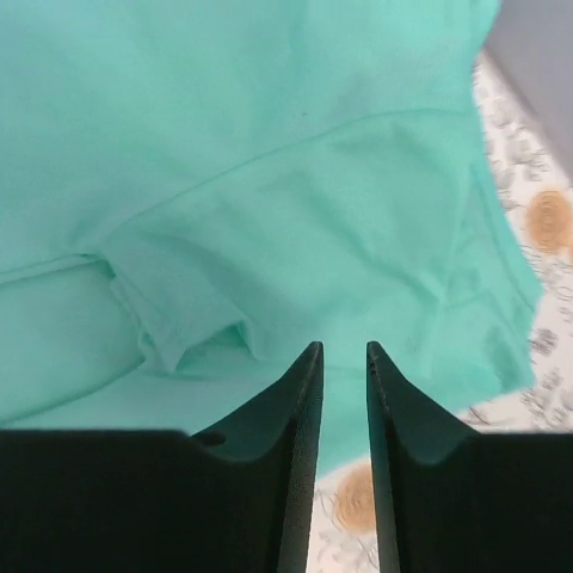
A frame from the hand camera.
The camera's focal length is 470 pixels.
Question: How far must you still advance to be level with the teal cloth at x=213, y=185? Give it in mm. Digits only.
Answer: 96

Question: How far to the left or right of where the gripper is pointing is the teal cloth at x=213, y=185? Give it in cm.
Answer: 6.2 left

